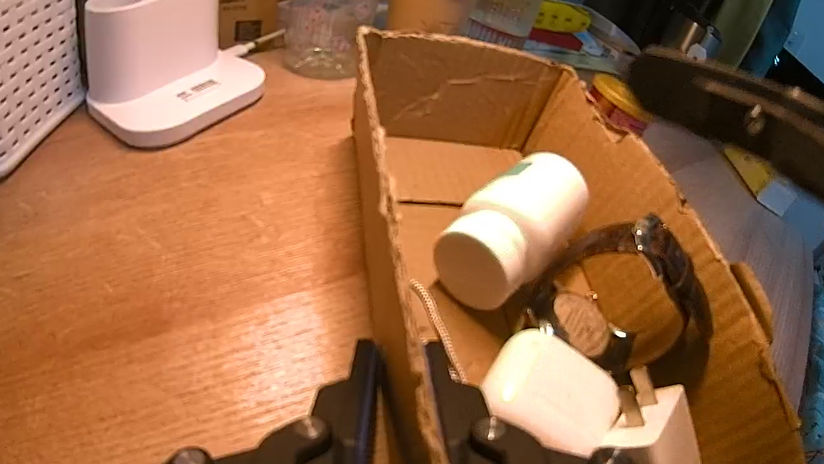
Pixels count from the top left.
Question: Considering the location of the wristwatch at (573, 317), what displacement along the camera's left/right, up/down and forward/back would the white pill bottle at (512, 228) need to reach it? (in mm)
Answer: right 33 mm; down 36 mm; forward 16 mm

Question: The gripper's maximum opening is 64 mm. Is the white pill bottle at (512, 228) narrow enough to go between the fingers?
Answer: yes

